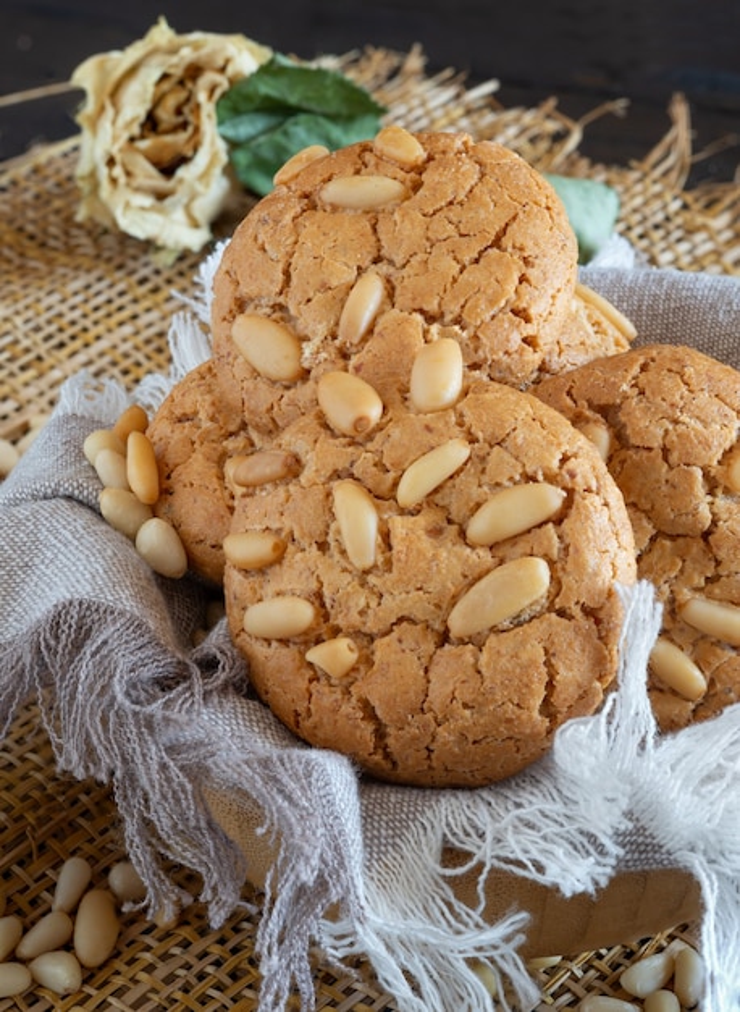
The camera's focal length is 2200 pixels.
Between the green leaf at (291, 117) and the pine nut at (500, 595), how far is it? [centimeters]
19.2cm
Between the golden brown cookie at (428, 577) and the pine nut cookie at (401, 270), how far is it? [centimeters]
4.5cm
How much length does the pine nut cookie at (401, 270) have? [centimeters]
5.0cm
Tell me the actual length of the pine nut at (500, 595). [centimeters]
1.5cm
Is the dried white rose at (159, 133)'s width under 7cm?
yes
Edge to edge, how wide is the golden brown cookie at (428, 577)? [centimeters]
5.6cm
I need the width of the pine nut at (500, 595). [centimeters]
0.6cm
From the camera, how far is the green leaf at (291, 117)? [centimeters]
44.3cm
